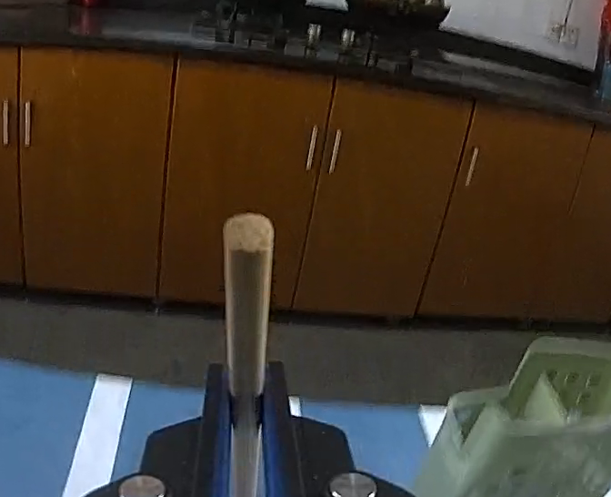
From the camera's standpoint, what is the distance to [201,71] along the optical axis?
1228mm

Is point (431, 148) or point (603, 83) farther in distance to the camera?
point (603, 83)

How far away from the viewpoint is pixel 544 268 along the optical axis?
1651mm

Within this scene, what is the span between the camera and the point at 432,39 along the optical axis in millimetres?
1815

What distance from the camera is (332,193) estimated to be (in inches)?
56.16

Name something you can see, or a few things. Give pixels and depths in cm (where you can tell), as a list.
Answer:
- chopstick [245, 343]
- pale green utensil basket [539, 443]: 25.0 cm

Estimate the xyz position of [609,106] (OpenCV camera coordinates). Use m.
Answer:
(1.047, -0.475, 1.662)

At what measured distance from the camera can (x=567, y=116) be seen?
4.645ft

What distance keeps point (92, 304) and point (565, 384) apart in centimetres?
143.1

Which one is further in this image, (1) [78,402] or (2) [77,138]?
(2) [77,138]

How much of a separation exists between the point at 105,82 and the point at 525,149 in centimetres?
110.4

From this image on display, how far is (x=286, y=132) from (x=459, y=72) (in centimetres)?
56.3

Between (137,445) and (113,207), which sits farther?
(113,207)

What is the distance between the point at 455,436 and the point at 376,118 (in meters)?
1.147

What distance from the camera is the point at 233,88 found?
1260 millimetres

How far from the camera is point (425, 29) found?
148.8 cm

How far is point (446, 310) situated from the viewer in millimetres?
1679

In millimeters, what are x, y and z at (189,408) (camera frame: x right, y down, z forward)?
(-85, 120, 401)
